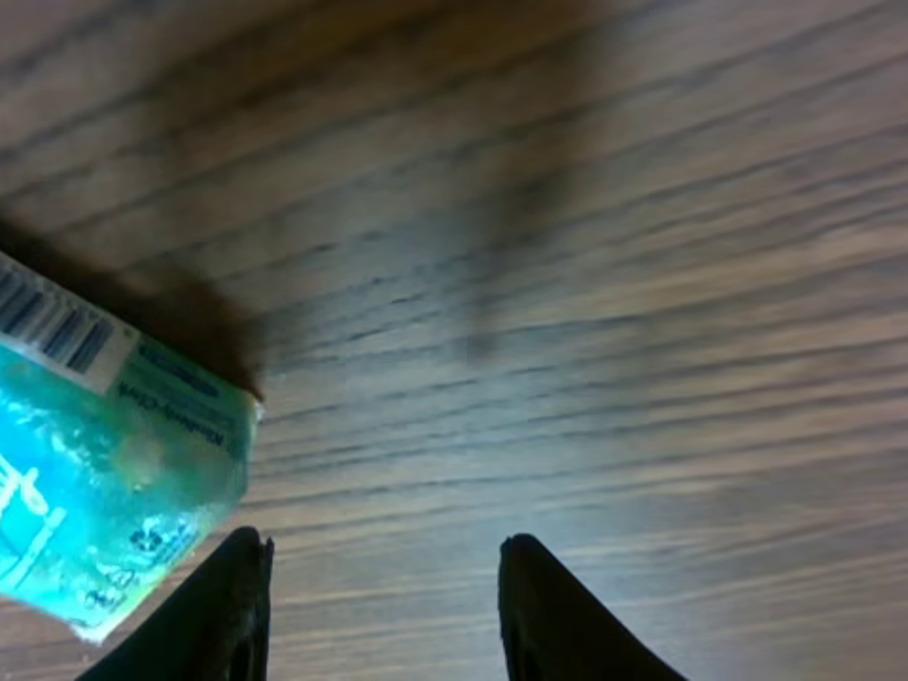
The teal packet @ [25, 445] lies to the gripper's left.
